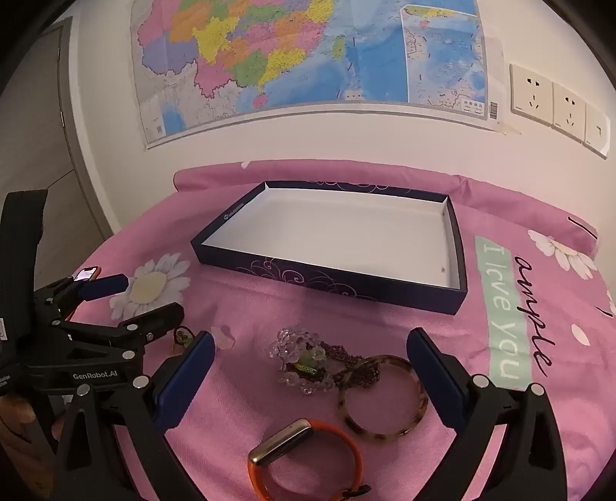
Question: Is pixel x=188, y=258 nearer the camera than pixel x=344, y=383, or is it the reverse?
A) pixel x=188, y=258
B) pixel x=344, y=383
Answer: B

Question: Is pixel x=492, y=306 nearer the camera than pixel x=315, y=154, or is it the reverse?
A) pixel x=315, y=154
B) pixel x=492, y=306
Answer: B

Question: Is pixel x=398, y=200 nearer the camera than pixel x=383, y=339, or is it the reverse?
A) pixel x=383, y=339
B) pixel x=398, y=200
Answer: A

